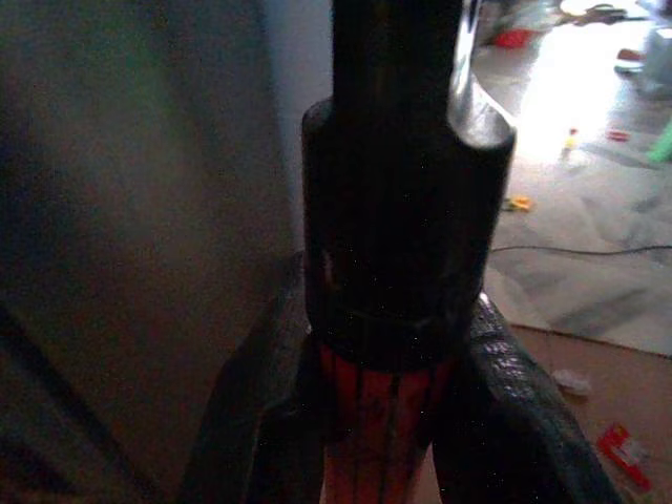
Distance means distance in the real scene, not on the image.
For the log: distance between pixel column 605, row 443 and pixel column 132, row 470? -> 83.7 centimeters
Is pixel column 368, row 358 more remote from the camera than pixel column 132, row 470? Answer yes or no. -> No
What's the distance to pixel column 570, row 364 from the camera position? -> 95.7 centimeters
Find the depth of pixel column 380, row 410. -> 6.6 centimeters
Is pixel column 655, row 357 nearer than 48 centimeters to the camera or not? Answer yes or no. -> No
